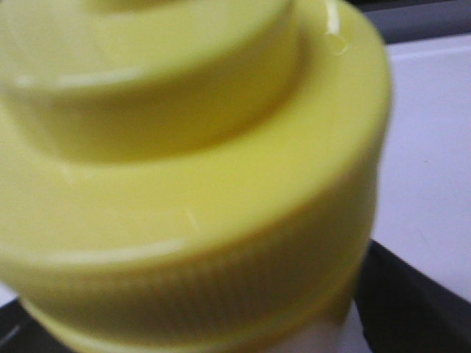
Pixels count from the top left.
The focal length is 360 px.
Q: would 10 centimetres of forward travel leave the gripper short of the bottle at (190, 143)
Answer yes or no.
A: Yes.
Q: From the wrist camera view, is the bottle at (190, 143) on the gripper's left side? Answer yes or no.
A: Yes.
